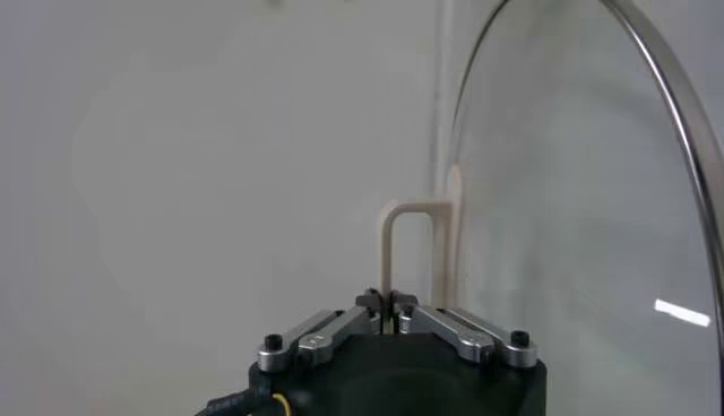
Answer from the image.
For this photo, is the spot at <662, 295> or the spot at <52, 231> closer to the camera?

The spot at <662, 295>.

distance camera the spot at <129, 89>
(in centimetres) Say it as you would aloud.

Fifty-three centimetres.

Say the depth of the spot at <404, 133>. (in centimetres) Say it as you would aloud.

Fifty-six centimetres.

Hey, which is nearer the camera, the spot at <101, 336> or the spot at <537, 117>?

The spot at <537, 117>.

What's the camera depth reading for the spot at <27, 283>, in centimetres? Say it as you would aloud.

Fifty-seven centimetres.

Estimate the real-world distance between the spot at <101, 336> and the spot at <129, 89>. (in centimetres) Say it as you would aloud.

Thirty-nine centimetres.

